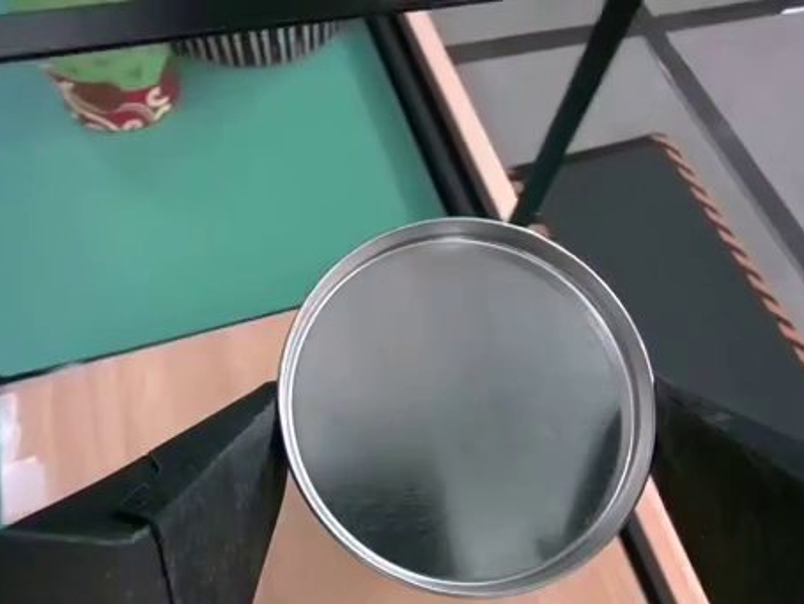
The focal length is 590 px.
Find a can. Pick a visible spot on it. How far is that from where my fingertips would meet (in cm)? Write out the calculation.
Where the fingertips would meet: pixel (486, 417), depth ≈ 10.9 cm
Can: pixel (464, 372), depth ≈ 10.8 cm
Ahead = object depth − fingertip depth = 10.8 − 10.9 = -0.1 cm
Right of the fingertips ≈ -0.4 cm
Down from the fingertips ≈ -0.8 cm
Total distance = √(ahead² + right² + down²) = √((-0.1)² + (-0.4)² + (-0.8)²) = 0.9 cm
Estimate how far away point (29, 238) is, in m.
0.29
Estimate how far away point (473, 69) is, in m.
1.60
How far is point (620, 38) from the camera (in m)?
0.15
